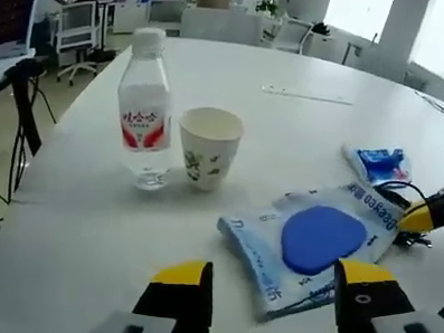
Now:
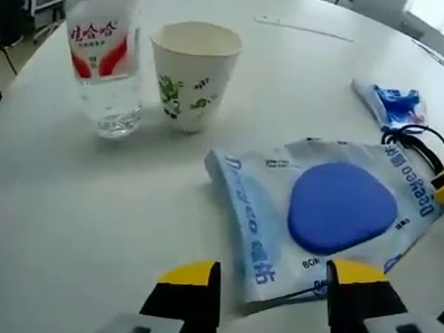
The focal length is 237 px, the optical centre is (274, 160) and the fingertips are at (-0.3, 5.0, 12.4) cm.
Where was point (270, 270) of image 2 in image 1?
[277, 290]
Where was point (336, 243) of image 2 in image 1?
[319, 264]
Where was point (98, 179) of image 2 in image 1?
[134, 220]
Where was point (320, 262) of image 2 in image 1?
[311, 279]
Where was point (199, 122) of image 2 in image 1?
[213, 183]
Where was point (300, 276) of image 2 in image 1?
[299, 291]
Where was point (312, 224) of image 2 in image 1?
[301, 253]
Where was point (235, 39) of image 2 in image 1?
[239, 125]
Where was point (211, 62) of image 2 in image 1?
[222, 144]
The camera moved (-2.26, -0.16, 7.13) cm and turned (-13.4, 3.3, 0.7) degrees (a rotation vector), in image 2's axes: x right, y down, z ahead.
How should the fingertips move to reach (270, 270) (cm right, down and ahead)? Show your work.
Match in image 1: (277, 290)
Lens distortion: too large to triangulate
Estimated depth ≈ 13.4 cm
Right of the camera ≈ -0.2 cm
Down from the camera ≈ 6.7 cm
Offset = (right, down, depth) - fingertips = (-0.2, 6.7, 13.4) - (-0.3, 5.0, 12.4) = (0.1, 1.7, 1.0) cm
Between the fingers? maybe
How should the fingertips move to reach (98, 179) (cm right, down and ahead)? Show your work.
Match in image 1: (134, 220)
Lens distortion: too large to triangulate
Estimated depth ≈ 14.5 cm
Right of the camera ≈ -13.4 cm
Down from the camera ≈ 1.4 cm
Offset = (right, down, depth) - fingertips = (-13.4, 1.4, 14.5) - (-0.3, 5.0, 12.4) = (-13.1, -3.6, 2.1) cm
Between the fingers? no
